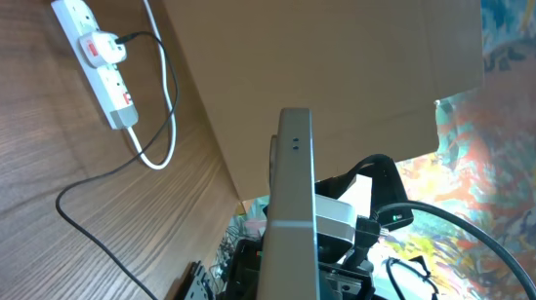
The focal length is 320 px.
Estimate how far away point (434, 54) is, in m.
0.86
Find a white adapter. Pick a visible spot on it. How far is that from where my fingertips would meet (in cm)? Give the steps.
Where the fingertips would meet: at (290, 287), depth ≈ 9.5 cm
White adapter: at (99, 58), depth ≈ 47.6 cm
Forward = object depth - fingertip depth = 47.6 - 9.5 = 38.1 cm
Right of the fingertips ≈ -29.4 cm
Down from the fingertips ≈ -21.2 cm
Total distance = √(forward² + right² + down²) = √(38.1² + (-29.4)² + (-21.2)²) = 52.6 cm
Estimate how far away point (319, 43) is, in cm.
85.9
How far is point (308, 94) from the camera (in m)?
0.92
